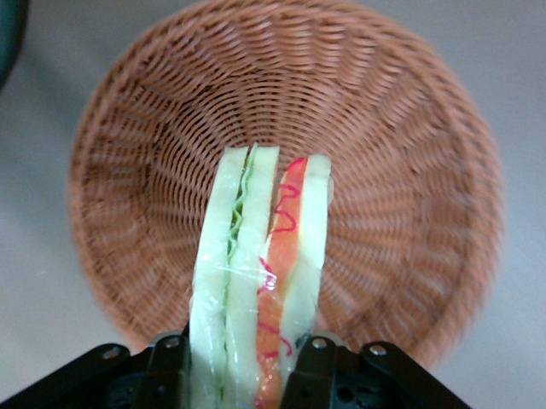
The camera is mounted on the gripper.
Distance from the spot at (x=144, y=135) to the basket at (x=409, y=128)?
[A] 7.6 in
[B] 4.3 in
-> A
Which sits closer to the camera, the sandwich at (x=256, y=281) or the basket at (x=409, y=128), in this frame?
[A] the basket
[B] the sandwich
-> B
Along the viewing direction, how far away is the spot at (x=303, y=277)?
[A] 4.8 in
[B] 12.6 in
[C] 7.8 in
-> A
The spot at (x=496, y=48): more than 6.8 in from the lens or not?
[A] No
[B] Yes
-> B
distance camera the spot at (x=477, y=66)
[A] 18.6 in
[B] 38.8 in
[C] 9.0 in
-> C
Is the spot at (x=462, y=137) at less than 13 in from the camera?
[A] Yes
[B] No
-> A
